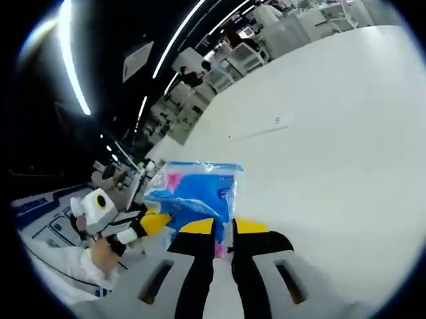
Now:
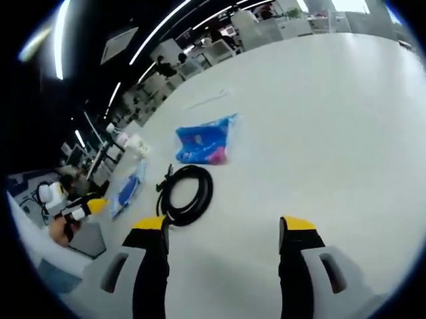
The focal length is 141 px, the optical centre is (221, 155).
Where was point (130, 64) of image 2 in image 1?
[153, 77]
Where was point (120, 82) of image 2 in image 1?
[146, 96]
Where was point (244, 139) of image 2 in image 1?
[323, 203]
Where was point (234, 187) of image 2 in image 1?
[315, 256]
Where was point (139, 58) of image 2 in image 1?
[161, 71]
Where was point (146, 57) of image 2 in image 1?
[168, 69]
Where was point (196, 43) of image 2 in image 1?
[215, 48]
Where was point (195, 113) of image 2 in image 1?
[250, 148]
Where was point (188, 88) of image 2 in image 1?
[224, 103]
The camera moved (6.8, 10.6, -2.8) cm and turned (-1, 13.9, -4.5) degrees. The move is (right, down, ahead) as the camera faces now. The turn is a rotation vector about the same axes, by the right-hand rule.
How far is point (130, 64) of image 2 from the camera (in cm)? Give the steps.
Same point in image 1: (153, 77)
Lens distortion: too large to triangulate
Depth by eye ≈ 345.4 cm
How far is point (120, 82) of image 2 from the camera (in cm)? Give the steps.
Same point in image 1: (146, 96)
Lens distortion: too large to triangulate
Depth by eye ≈ 368.6 cm
